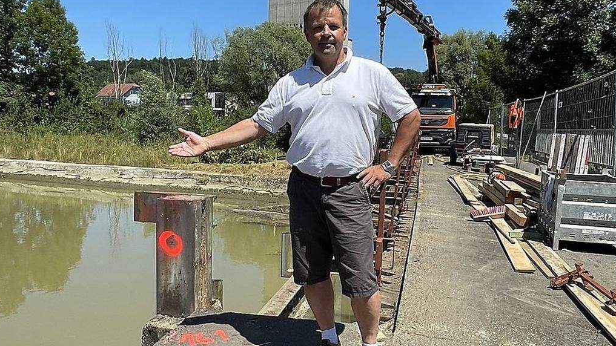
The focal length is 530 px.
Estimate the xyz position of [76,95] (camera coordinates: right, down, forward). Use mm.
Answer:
(-12772, -4304, 29530)

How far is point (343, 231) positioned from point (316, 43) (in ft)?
2.98

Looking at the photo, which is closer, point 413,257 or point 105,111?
point 413,257

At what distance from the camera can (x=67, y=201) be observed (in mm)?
13172

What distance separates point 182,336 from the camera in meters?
3.03

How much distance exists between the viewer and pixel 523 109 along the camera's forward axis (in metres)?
13.7

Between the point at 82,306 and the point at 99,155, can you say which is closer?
the point at 82,306

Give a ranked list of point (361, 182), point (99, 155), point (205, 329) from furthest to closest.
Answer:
1. point (99, 155)
2. point (205, 329)
3. point (361, 182)

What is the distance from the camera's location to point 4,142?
19.5 m

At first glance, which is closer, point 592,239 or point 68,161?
point 592,239

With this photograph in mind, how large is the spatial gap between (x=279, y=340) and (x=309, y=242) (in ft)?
2.45

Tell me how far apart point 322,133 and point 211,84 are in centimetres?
6438

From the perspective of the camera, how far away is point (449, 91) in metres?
19.4

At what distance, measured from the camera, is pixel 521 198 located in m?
7.88

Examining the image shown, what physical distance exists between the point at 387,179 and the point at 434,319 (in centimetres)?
158

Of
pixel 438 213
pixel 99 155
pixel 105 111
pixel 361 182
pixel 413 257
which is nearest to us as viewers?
pixel 361 182

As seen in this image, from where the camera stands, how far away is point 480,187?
11.4 meters

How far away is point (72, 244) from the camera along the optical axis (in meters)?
8.92

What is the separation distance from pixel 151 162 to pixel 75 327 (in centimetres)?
1215

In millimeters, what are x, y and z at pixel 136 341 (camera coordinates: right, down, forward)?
(-1614, 1590, 5020)

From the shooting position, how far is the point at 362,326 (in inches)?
105

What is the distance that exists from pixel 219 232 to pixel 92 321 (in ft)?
15.2

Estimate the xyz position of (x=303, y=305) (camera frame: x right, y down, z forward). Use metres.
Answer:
(-0.04, 1.26, 5.01)
